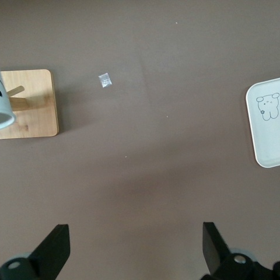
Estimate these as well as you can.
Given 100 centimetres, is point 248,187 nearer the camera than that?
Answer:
yes
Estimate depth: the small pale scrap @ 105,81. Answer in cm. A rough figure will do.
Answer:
Somewhere near 55 centimetres.
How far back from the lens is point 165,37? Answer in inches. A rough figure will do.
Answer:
Approximately 21 inches.
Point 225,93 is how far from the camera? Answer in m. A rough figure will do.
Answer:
I'd say 0.55 metres.
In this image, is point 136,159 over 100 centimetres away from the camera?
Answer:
no
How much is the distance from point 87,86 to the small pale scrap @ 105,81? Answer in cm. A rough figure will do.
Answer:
Around 4 centimetres.
